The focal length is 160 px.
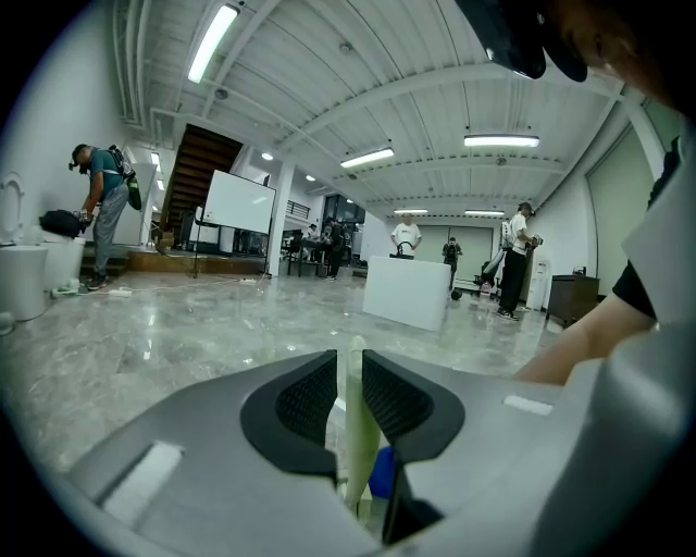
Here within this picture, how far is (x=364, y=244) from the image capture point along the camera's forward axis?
6.883 meters

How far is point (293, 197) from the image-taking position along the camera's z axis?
7617mm

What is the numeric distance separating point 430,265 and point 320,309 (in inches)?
39.78

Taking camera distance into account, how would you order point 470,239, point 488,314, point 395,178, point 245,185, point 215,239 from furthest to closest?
point 470,239 > point 395,178 > point 215,239 > point 245,185 > point 488,314

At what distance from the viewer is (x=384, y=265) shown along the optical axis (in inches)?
56.87

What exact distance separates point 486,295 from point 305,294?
13.492 ft

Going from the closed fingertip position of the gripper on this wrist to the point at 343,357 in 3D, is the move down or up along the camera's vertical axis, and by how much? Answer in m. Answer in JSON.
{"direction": "down", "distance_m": 0.355}

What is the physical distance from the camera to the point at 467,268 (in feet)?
17.920

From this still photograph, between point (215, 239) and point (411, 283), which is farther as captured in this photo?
point (215, 239)

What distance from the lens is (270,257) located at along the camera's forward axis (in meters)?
3.071

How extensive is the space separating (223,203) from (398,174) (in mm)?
3515

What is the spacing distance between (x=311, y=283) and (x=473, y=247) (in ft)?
19.511

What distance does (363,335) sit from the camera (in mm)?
1018

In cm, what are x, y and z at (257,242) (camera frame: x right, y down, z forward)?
(-319.2, -105.6, 510.6)

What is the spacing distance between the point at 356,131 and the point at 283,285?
2891 millimetres

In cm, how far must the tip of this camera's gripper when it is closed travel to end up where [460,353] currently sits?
108.2

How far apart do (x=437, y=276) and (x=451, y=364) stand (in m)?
0.672

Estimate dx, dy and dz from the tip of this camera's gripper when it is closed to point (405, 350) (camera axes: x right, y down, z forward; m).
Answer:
(0.301, 0.391, 0.746)

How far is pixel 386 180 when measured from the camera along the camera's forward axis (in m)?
4.013

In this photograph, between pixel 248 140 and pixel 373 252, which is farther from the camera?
pixel 373 252

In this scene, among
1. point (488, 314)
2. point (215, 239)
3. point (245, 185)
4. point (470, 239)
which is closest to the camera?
point (488, 314)

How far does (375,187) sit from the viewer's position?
14.978 ft

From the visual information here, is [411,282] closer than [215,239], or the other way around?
[411,282]

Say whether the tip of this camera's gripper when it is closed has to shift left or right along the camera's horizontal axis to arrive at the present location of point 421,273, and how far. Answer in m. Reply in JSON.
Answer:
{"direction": "right", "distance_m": 0.561}

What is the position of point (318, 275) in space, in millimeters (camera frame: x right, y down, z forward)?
(-855, 74, 4240)

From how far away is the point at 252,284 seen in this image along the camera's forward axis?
2.011 metres

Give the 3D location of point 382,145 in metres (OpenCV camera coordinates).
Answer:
(0.604, -2.452, 2.647)
